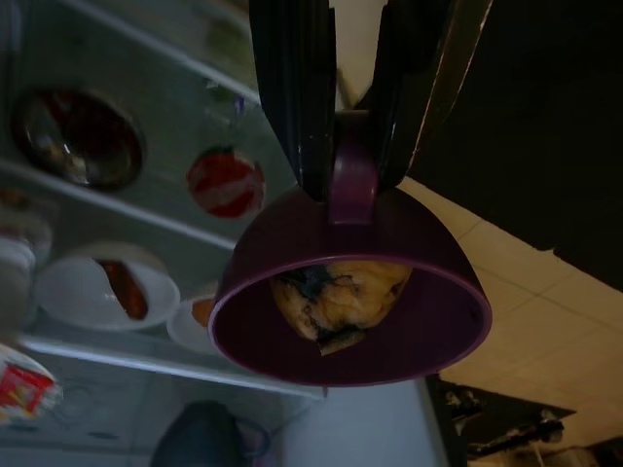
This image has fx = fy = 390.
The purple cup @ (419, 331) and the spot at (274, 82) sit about 11.8 centimeters from each other.
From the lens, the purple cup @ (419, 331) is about 15.6 centimeters away.
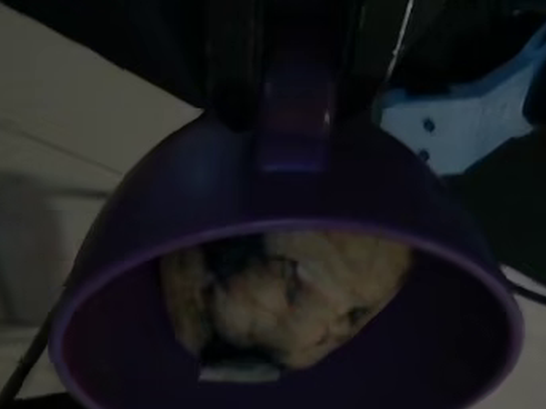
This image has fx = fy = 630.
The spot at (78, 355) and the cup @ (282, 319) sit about 4.2 centimeters from each other.
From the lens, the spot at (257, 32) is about 7.5 centimeters away.
